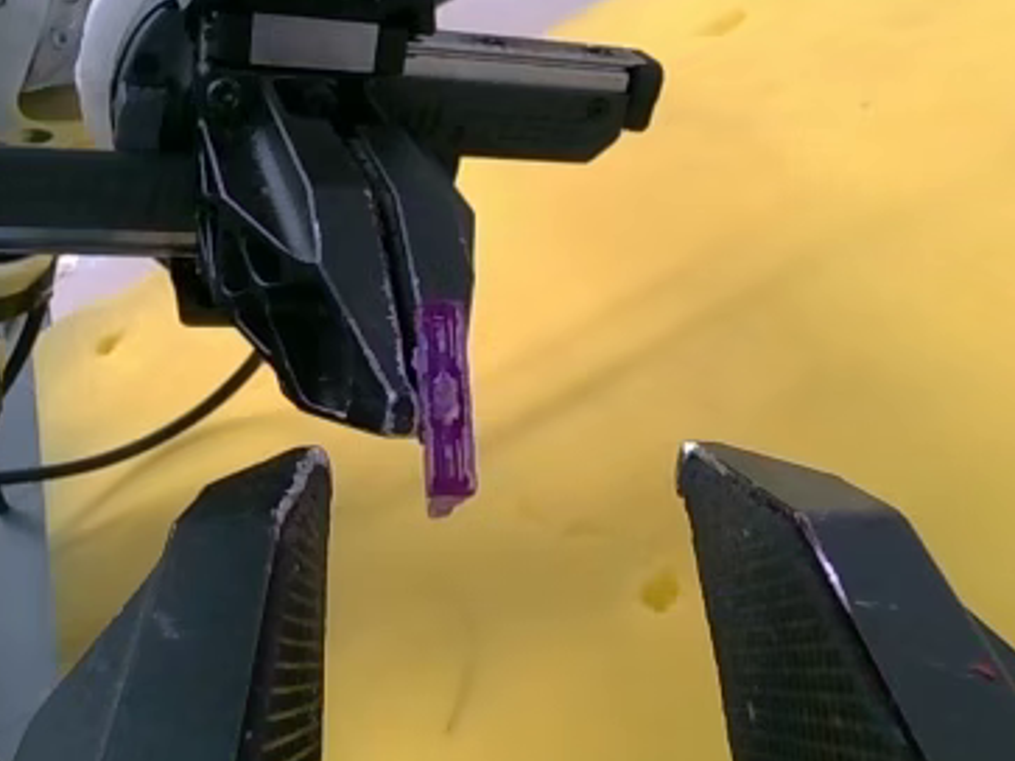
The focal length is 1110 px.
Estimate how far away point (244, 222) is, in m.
0.130
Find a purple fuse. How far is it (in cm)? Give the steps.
Position in the image: (443, 323)
Edge pixels: (438, 302), (452, 511)
Apparent size = sqrt((452 - 438)^2 + (511 - 302)^2) = 209 px
Actual size: about 2.1 cm
Distance = focal length * actual size / apparent size = 1110 * 2.1 / 209 = 11.2 cm
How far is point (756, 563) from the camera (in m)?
0.085
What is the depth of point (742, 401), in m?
0.326
